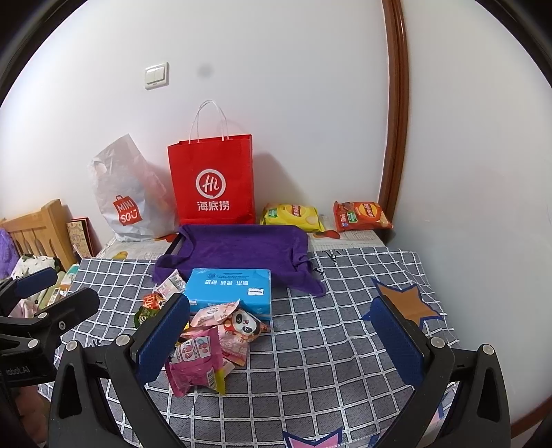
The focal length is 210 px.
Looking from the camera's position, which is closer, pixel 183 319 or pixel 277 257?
pixel 183 319

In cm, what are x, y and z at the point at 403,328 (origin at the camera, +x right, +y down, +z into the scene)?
(5.2, 4.0, 7.3)

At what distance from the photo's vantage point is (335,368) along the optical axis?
270 millimetres

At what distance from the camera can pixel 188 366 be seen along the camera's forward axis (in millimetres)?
211

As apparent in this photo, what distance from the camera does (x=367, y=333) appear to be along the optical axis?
12.80 inches

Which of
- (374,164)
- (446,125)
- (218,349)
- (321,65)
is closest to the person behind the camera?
(218,349)

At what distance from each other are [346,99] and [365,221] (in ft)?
1.333

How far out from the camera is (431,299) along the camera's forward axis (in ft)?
1.271

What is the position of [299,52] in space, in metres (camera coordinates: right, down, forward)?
(0.058, -0.563, 0.476)

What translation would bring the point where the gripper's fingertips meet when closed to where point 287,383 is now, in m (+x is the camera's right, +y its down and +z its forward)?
(0.010, 0.180, 0.124)

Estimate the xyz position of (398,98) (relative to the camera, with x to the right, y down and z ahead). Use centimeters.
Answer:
(39.6, -45.4, 52.0)

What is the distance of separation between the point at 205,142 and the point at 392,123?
1.953 ft

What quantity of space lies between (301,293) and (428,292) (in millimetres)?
326

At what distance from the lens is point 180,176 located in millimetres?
520

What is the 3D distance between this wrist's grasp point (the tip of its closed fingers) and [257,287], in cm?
23.4

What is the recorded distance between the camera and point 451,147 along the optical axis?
0.379 meters

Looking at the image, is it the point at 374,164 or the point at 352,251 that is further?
the point at 374,164

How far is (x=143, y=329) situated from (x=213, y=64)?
0.710 metres

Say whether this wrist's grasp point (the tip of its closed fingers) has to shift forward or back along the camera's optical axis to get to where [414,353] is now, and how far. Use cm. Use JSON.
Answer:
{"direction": "back", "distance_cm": 7.1}

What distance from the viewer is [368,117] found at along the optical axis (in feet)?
1.947

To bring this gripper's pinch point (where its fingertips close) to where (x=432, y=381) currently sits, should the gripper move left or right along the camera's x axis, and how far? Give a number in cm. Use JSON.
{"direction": "right", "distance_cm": 4.7}

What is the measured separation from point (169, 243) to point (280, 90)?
1.862ft

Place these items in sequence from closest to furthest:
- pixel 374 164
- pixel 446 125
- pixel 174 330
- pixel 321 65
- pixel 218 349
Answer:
pixel 174 330
pixel 218 349
pixel 446 125
pixel 321 65
pixel 374 164

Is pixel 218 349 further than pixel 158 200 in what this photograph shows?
No

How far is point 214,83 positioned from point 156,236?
1.665 ft

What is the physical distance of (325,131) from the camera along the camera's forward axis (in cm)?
61.5

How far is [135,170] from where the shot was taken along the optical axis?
455 mm
